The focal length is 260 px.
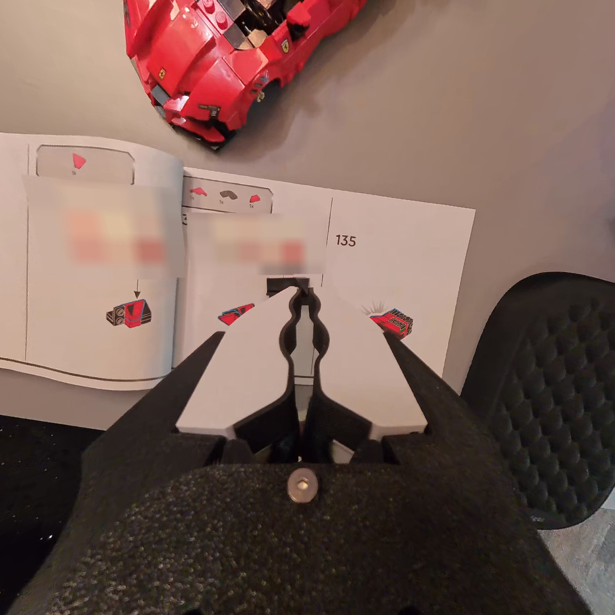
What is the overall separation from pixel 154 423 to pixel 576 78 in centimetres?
28.1

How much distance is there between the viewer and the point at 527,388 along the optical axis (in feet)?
0.545

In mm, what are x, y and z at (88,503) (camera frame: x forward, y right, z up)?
(50, -43, -38)

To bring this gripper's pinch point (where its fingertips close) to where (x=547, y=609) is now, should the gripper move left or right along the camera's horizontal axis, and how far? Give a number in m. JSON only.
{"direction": "right", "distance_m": 0.037}

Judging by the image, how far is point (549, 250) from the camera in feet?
0.572

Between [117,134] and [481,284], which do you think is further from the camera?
[481,284]

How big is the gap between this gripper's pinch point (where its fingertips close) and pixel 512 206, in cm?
14.8

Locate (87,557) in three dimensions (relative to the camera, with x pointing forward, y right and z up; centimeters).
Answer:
(4.1, -3.5, -4.0)

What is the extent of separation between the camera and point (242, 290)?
0.531 feet

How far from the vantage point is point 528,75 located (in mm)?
156

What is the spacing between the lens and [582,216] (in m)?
0.172

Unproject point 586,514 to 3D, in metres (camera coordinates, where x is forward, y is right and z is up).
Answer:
(0.184, 0.198, -0.147)

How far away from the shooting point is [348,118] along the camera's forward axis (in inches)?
6.00

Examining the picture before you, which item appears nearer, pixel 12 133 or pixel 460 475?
pixel 460 475

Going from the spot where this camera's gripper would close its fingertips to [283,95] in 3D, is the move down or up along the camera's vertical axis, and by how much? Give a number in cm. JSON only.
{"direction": "up", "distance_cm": 11.2}

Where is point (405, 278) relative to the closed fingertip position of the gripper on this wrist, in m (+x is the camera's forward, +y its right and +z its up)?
(0.026, 0.066, 0.010)

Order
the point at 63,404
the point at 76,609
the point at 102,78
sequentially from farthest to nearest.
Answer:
the point at 63,404, the point at 102,78, the point at 76,609

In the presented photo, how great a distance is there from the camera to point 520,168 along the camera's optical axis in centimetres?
16.4

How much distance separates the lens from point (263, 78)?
123 millimetres

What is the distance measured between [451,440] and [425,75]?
194 mm

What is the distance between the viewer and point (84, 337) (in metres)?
0.136

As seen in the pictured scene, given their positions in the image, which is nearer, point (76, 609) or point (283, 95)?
point (76, 609)

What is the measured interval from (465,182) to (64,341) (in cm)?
25.1

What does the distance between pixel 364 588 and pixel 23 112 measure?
239 mm

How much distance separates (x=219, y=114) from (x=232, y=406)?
137 mm

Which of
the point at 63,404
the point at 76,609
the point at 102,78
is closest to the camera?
the point at 76,609

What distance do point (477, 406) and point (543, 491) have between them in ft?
0.256
